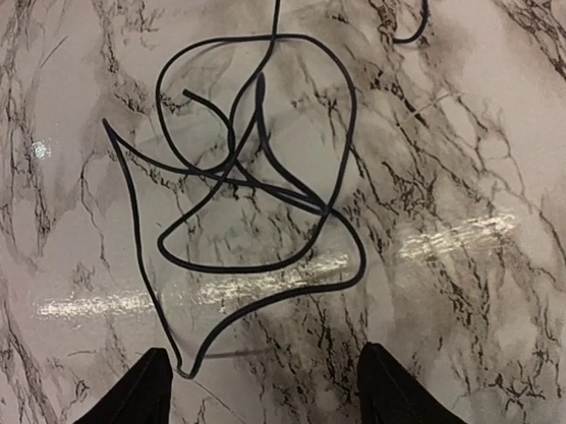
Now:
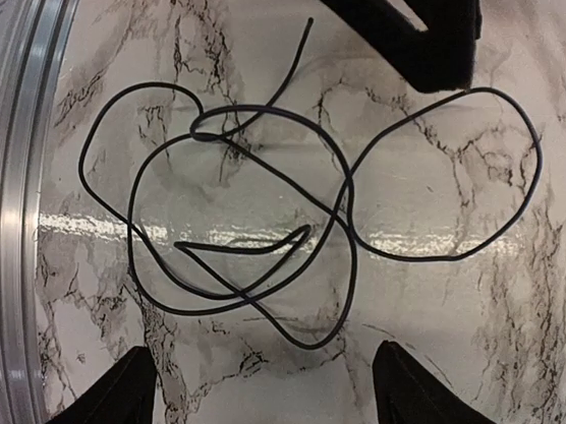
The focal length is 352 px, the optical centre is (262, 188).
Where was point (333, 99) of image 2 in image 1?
[88, 169]
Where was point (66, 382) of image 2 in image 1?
[1, 422]
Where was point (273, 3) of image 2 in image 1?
[56, 101]
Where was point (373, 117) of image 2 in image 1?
[113, 175]
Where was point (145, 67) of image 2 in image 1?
out of view
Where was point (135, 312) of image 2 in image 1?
[18, 358]
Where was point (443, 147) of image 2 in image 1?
[166, 183]
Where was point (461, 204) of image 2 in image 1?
[188, 232]
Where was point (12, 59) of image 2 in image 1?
out of view
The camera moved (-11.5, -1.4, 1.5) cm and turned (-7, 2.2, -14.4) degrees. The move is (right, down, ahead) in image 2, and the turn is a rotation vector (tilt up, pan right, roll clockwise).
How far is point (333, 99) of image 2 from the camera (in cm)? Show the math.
Same point in image 1: (88, 169)
Lens distortion: too large to triangulate
Depth by eye ≈ 14.0 cm
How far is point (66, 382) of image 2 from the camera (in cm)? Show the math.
Same point in image 1: (1, 422)
Lens distortion: too large to triangulate
Depth by eye ≈ 15.5 cm
